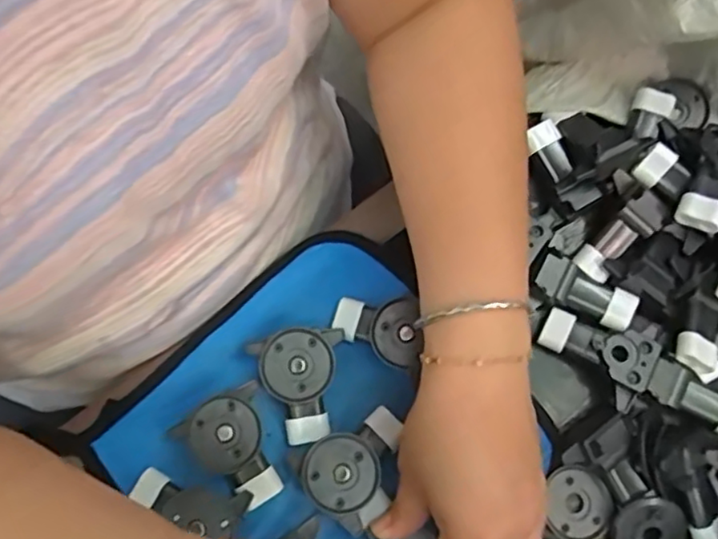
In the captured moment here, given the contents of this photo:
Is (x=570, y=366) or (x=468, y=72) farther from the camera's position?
(x=570, y=366)

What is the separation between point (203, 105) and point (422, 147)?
0.109 meters

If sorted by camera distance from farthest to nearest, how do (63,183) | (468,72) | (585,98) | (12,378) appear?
(585,98), (12,378), (468,72), (63,183)

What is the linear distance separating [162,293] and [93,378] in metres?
0.092

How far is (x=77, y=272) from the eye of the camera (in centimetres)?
29.2

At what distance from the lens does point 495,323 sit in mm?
292

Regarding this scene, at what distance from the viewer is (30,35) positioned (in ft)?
0.717

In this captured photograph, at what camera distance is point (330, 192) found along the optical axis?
0.462 metres

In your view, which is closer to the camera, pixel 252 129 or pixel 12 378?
pixel 252 129

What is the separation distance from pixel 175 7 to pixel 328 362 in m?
0.206

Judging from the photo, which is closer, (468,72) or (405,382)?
(468,72)

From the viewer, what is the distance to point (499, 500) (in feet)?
0.949

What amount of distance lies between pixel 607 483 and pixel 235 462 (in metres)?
0.217

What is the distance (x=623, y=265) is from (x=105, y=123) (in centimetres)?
30.7

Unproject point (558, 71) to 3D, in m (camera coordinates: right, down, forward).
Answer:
(0.138, -0.136, 0.435)

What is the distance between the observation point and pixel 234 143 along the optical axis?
0.309m

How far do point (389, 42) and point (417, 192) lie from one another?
0.248ft

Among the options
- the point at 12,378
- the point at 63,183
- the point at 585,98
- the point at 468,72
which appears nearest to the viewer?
the point at 63,183

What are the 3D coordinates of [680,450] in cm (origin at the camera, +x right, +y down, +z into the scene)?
(18.2, 10.2, 35.7)

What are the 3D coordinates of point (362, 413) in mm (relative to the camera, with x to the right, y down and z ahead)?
(2, 86, 378)

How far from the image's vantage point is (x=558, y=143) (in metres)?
0.416

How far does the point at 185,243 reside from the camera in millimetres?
357

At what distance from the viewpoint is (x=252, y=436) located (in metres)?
0.355
